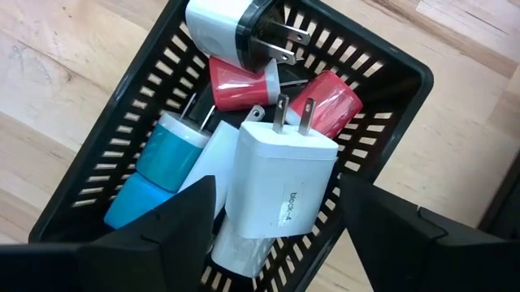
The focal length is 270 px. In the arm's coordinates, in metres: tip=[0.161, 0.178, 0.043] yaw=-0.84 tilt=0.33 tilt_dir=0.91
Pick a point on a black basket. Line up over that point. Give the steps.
Black basket: at (388, 78)
Spot straight below the gripper: (284, 189)
Offset right in the image ≈ 0.048 m
Offset up in the image ≈ 0.049 m
Image right, in the arm's axes = (cos(yaw), sin(yaw)) = (cos(-0.84), sin(-0.84)) = (0.667, -0.745)
Image up, in the arm's axes = (-sin(yaw), cos(yaw)) = (0.745, 0.667)
Move = offset right × image right + offset up × image up = 0.048 × (0.667, -0.745) + 0.049 × (0.745, 0.667) = (0.069, -0.003) m
Target = tip + move = (0.161, 0.178) + (0.069, -0.003) = (0.230, 0.175) m
Length of the move = √(0.069² + (-0.003)²) = 0.069 m
Lined up before moving (within 0.02 m)? 0.069 ≥ 0.02, so no
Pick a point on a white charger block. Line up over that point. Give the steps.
White charger block: at (284, 161)
Spot straight below the gripper: (284, 189)
Offset right in the image ≈ 0.000 m
Offset up in the image ≈ 0.012 m
Image right, in the arm's axes = (cos(yaw), sin(yaw)) = (cos(-0.84), sin(-0.84)) = (0.667, -0.745)
Image up, in the arm's axes = (-sin(yaw), cos(yaw)) = (0.745, 0.667)
Move = offset right × image right + offset up × image up = 0.000 × (0.667, -0.745) + 0.012 × (0.745, 0.667) = (0.009, 0.008) m
Target = tip + move = (0.161, 0.178) + (0.009, 0.008) = (0.170, 0.186) m
Length of the move = √(0.009² + 0.008²) = 0.012 m
Lined up before moving (within 0.02 m)? 0.012 < 0.02, so yes
